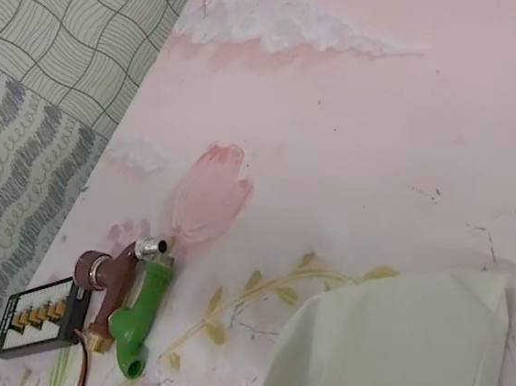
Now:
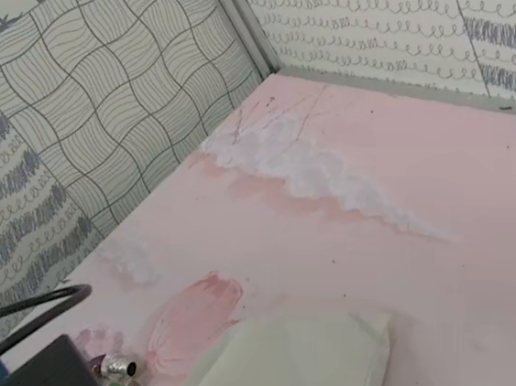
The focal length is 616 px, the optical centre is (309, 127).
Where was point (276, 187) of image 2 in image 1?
[252, 48]
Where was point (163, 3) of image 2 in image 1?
out of view
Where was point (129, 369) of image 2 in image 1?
[160, 247]
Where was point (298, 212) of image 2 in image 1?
[278, 65]
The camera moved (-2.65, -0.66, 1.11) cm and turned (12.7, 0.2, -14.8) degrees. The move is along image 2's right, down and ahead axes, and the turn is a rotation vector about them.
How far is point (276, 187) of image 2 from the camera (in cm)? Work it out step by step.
In image 1: (252, 48)
Lens distortion: small, but non-square pixels can throw off triangulation
Estimated depth ≈ 70.3 cm
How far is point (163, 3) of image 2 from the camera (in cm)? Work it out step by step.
In image 1: out of view, so can't triangulate
Estimated depth ≈ 85.8 cm
